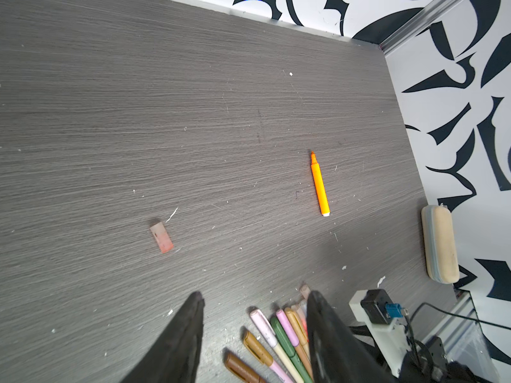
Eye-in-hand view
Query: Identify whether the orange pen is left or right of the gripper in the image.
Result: right
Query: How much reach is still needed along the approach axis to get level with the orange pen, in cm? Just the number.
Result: 31.0
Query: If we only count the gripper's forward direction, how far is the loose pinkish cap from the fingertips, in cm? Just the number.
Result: 15.7
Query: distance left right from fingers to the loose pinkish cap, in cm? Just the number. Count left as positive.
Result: 11.6
